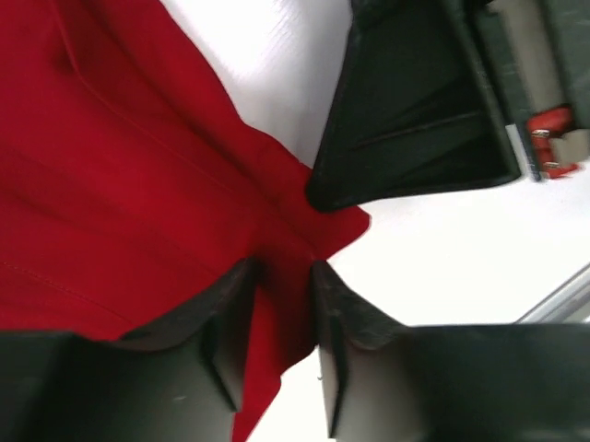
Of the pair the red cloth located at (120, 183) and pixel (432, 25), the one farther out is the red cloth located at (120, 183).
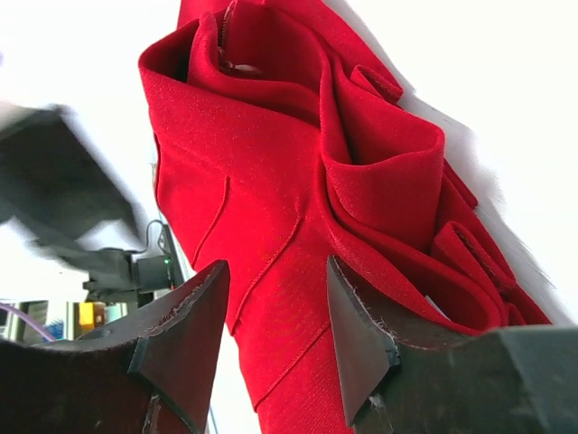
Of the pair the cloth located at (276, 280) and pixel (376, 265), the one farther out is the cloth located at (276, 280).
